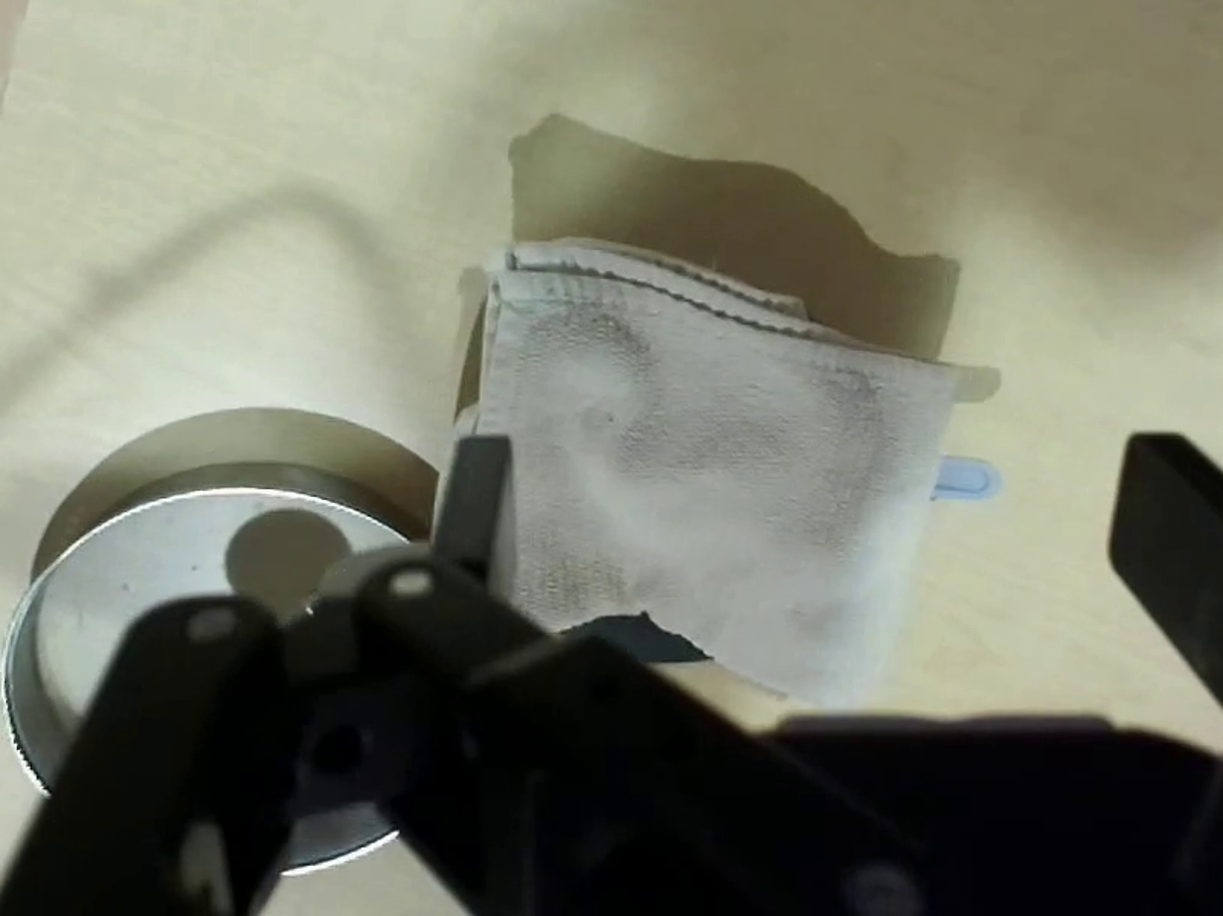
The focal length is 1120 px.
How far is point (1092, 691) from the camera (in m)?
0.61
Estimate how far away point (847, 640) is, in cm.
48.6
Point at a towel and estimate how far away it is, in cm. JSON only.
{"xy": [723, 433], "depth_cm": 45.3}
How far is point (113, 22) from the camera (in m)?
0.42
